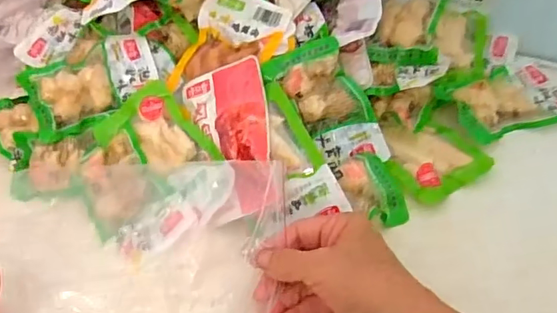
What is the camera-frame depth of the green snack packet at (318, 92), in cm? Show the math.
Edge pixels: (318, 39), (384, 162)
Physical size across the view ≈ 12.6 cm
Apparent size = sqrt((384 - 318)^2 + (162 - 39)^2) = 140 px
Focal length ≈ 510 px
Distance = focal length * physical size / apparent size = 510 * 12.6 / 140 = 45.9 cm
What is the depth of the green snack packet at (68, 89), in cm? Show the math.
Edge pixels: (18, 84), (104, 55)
Physical size across the view ≈ 8.9 cm
Apparent size = sqrt((104 - 18)^2 + (84 - 55)^2) = 91 px
Distance = focal length * physical size / apparent size = 510 * 8.9 / 91 = 49.9 cm
